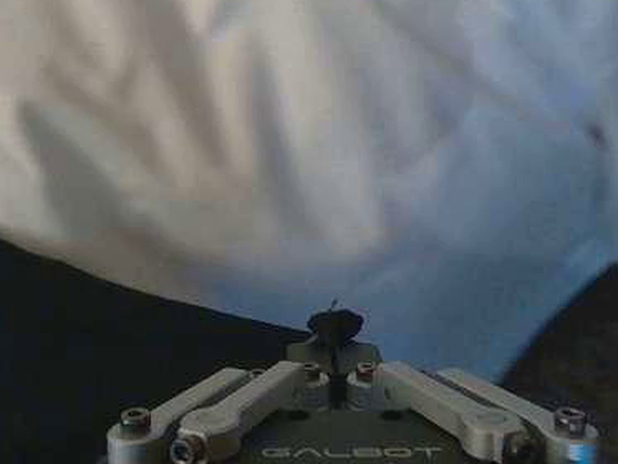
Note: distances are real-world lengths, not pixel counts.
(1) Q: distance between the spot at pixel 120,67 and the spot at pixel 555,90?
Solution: 20.0 cm
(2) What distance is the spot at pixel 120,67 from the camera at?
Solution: 28.7 cm
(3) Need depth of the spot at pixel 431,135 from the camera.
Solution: 30.6 cm
